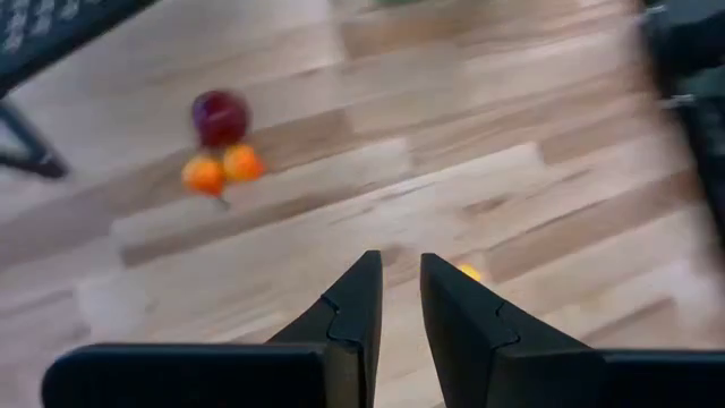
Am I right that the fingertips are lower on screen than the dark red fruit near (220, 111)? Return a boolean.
True

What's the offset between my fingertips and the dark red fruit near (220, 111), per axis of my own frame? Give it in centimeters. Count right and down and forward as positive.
(-13.0, -2.7, 21.2)

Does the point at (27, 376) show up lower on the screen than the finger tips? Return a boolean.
True

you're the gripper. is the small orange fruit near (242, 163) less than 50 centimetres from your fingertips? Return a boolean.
True

